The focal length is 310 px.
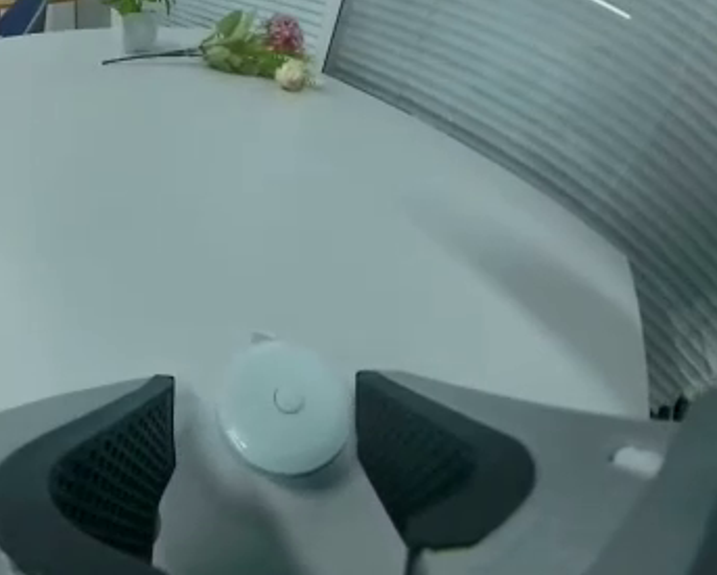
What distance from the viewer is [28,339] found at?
0.288 feet

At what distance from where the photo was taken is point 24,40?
0.241 meters

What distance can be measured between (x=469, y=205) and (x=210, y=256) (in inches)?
9.96

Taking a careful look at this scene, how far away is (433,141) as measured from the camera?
1.370 feet

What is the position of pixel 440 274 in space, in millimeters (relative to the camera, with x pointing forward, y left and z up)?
(220, -55, 8)

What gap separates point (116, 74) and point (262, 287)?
37.0cm

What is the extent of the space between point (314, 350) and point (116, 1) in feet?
1.768

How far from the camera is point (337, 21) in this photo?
1.490 feet

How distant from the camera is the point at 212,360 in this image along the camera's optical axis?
0.408ft

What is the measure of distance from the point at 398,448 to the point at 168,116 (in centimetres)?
31.2

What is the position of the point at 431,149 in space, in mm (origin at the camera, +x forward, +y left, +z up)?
(389, -100, 171)

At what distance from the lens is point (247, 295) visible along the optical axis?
15.2 centimetres

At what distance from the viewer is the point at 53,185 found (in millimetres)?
133

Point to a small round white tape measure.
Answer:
(285,410)

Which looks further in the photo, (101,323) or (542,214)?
(542,214)

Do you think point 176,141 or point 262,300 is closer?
point 262,300

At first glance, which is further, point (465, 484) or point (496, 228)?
point (496, 228)

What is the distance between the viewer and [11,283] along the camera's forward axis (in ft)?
0.306
